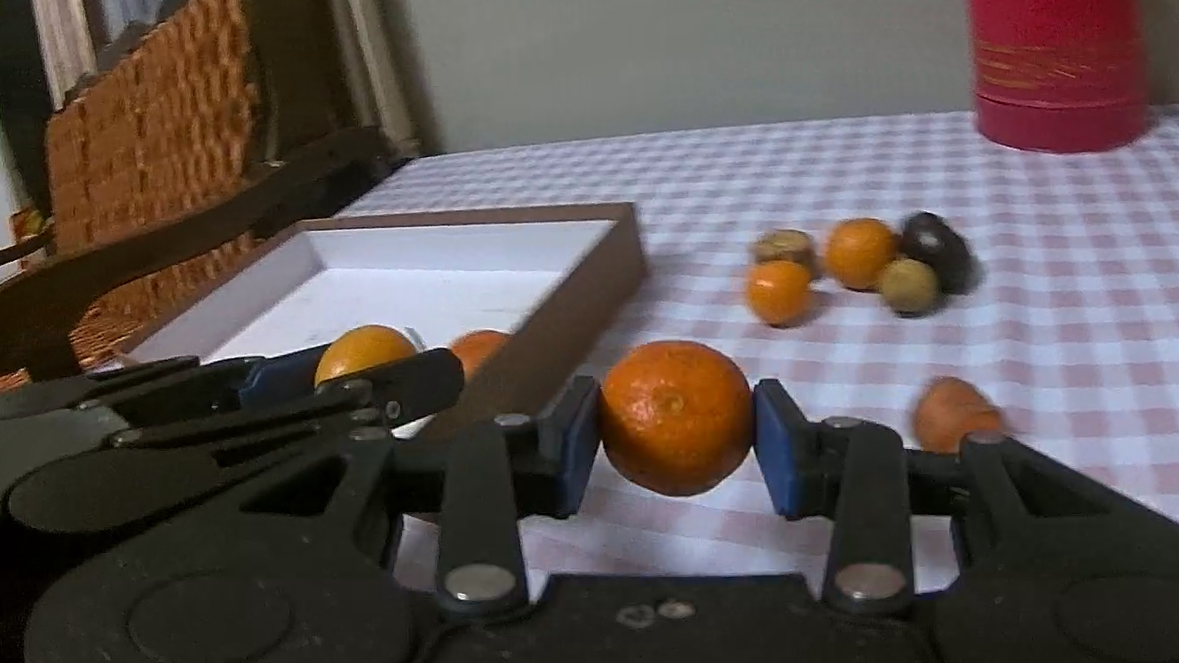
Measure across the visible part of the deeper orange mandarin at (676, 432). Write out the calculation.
True size ≈ 3.2 cm
Opposite edges: (676, 341), (676, 496)
Size in pixels = 496 - 341 = 155 px
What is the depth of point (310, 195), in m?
0.718
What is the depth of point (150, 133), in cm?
86.4
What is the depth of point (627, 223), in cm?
36.6
